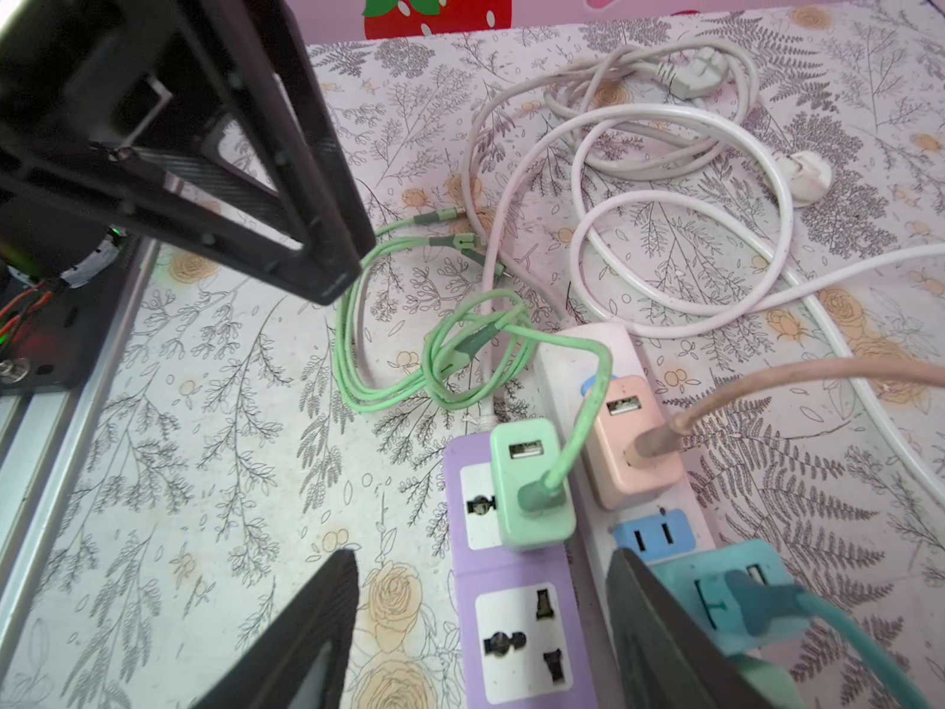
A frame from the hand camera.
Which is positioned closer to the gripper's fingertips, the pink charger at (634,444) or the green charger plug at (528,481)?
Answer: the green charger plug
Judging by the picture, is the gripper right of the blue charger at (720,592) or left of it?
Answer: left
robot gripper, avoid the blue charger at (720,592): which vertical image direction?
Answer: up
